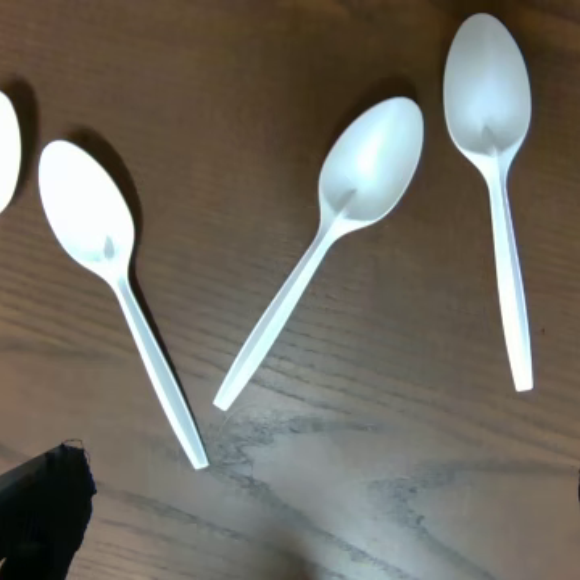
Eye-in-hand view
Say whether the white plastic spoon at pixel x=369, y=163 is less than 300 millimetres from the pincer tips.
yes
